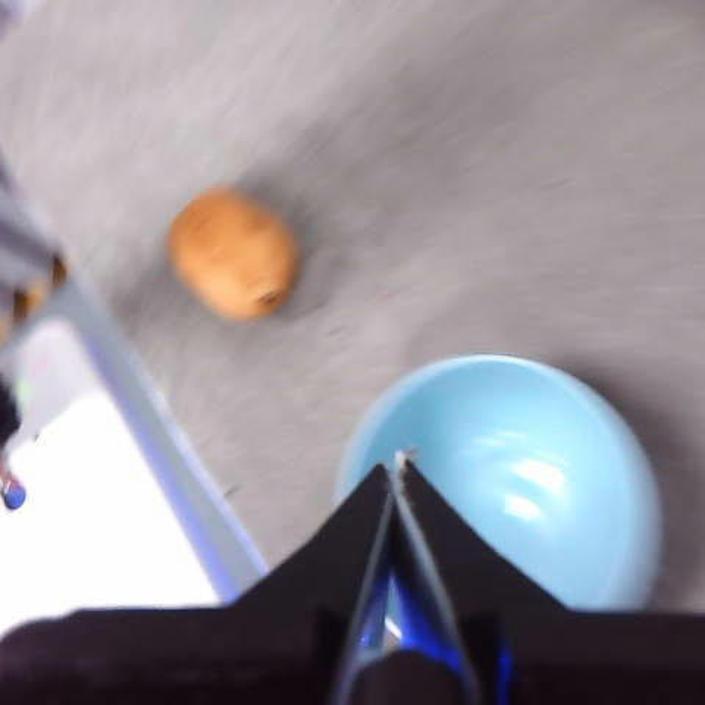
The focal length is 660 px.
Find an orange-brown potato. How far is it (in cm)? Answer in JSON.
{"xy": [232, 250], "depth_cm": 36.7}
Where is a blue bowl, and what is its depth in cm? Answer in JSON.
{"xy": [536, 461], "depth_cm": 31.3}
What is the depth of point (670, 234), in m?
0.330
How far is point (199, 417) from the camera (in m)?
0.397
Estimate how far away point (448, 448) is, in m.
0.319
